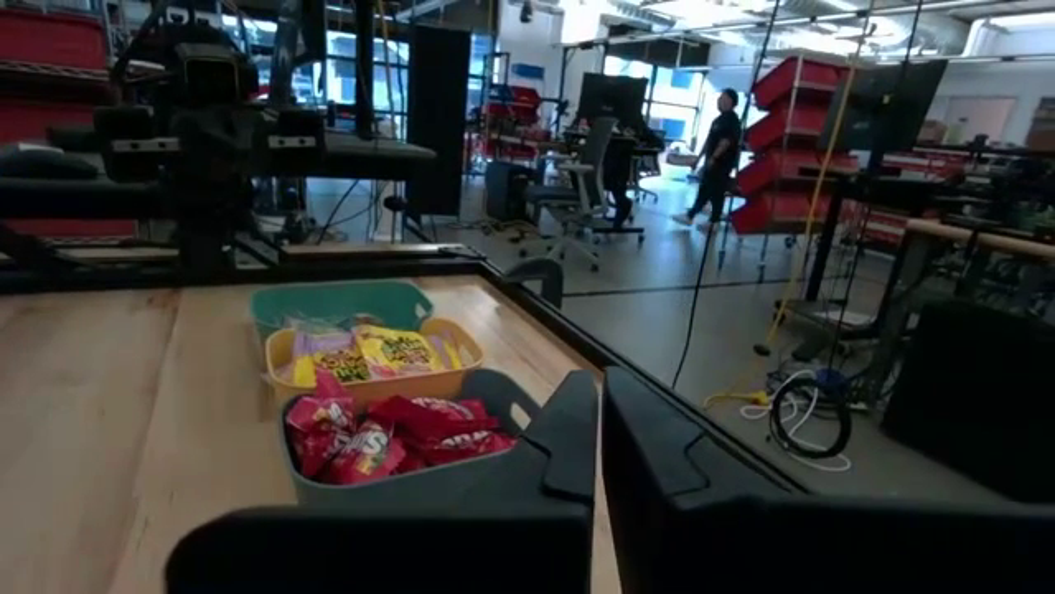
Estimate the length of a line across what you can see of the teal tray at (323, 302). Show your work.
Real span ≈ 15.7 cm
Edge pixels: (255, 317), (427, 299)
Span in pixels = √((427 - 255)² + (317 - 299)²) = 173 px
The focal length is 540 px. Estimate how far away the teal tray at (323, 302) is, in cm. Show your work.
Distance from the camera = focal length × real span / span in pixels = 540 × 15.7 / 173 = 49.0 cm
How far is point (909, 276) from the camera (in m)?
2.407
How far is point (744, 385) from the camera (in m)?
2.510
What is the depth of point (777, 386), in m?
2.444
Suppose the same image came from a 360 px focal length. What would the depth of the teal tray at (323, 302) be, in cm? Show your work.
Distance from the camera = focal length × real span / span in pixels = 360 × 15.7 / 173 = 32.7 cm
